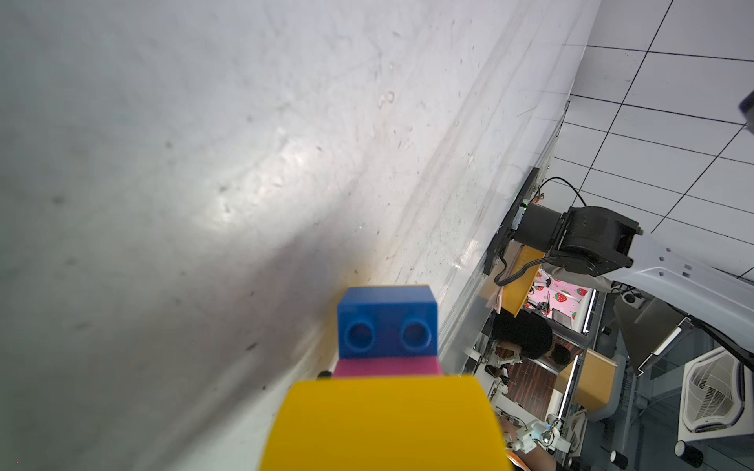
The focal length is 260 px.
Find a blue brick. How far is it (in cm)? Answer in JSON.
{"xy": [386, 316], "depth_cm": 8.0}
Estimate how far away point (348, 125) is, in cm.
7.1
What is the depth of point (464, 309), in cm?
38.9
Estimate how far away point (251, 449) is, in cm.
9.4
